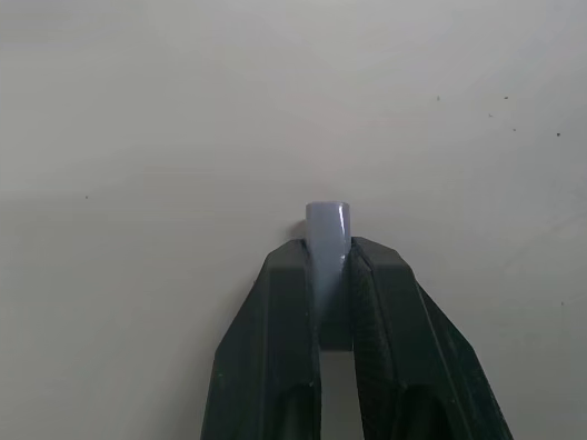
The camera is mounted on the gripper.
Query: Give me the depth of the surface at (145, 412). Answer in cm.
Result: The surface at (145, 412) sits about 9.1 cm away.
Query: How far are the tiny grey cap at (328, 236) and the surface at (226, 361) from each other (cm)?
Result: Estimated: 3.8 cm.
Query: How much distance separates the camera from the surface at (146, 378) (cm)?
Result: 9.3 cm or so.
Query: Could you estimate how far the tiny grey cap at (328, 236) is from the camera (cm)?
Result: It's 9.3 cm away.
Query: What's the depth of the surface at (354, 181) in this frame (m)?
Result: It's about 0.105 m away.
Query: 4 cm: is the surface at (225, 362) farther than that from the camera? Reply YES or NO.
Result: YES.
